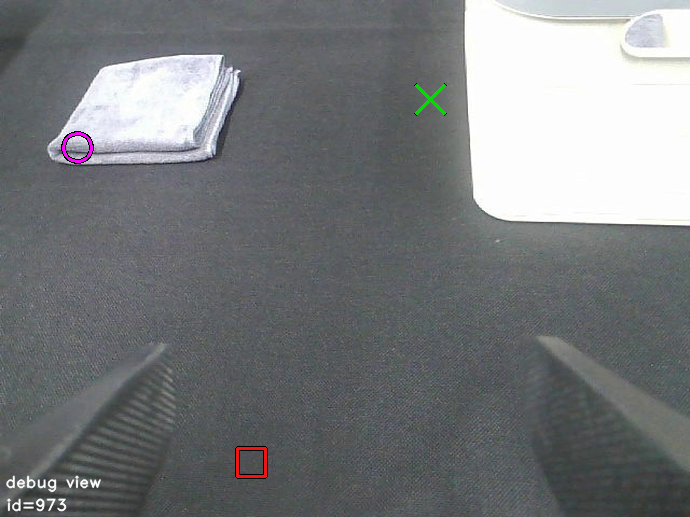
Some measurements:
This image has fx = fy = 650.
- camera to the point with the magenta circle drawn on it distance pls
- 0.484 m
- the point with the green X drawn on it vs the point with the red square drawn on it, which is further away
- the point with the green X drawn on it
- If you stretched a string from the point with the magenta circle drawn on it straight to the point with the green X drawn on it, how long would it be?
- 0.265 m
